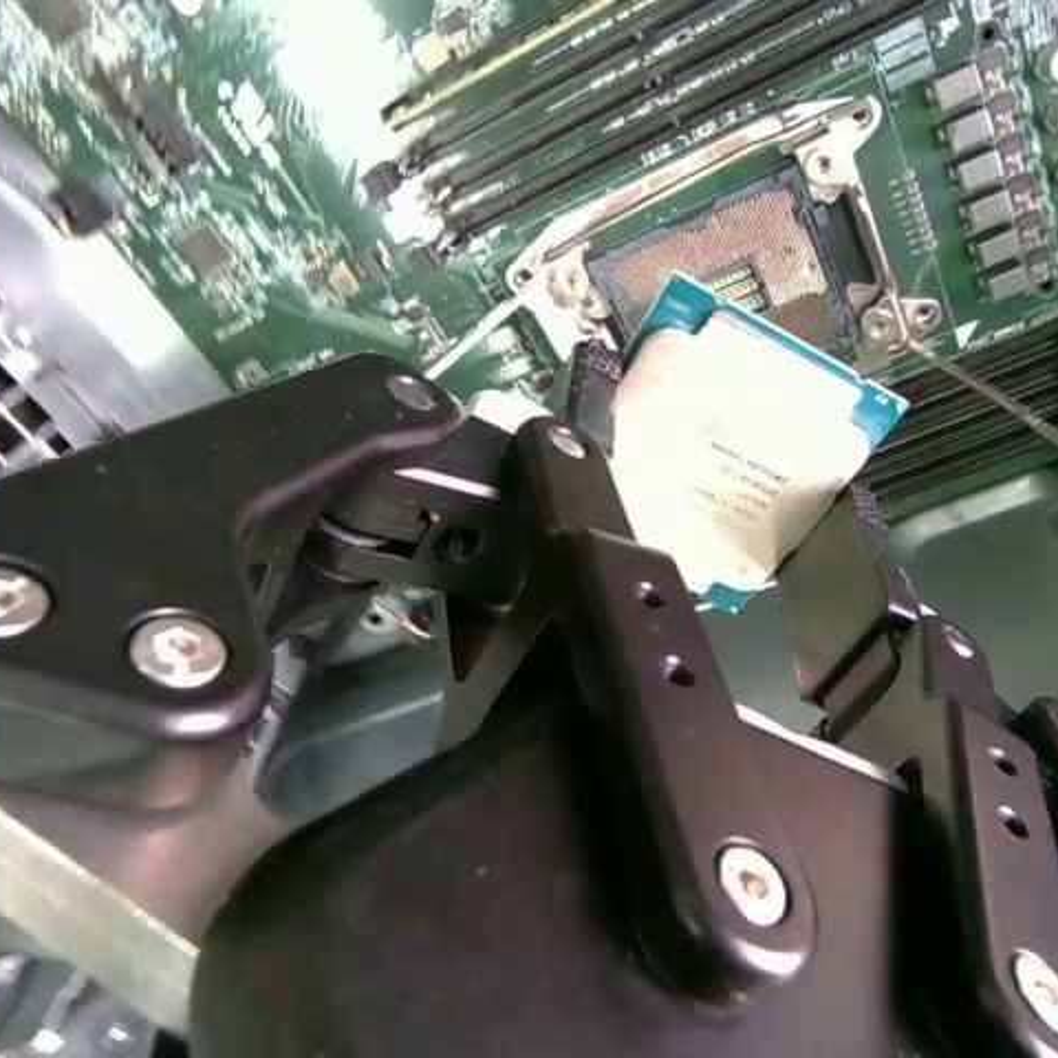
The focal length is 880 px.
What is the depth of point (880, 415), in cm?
14.5
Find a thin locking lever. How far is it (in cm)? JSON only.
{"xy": [1006, 406], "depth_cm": 24.6}
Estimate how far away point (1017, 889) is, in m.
0.077
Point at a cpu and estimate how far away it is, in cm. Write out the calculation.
Location: (748, 450)
Endpoints: (617, 389), (823, 513)
Span in pixels = √((823 − 617)² + (513 − 389)²) = 240 px
True span ≈ 4.2 cm
Distance from the camera = focal length × true span ÷ span in pixels = 880 × 4.2 ÷ 240 = 15.4 cm
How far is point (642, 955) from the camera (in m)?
0.061
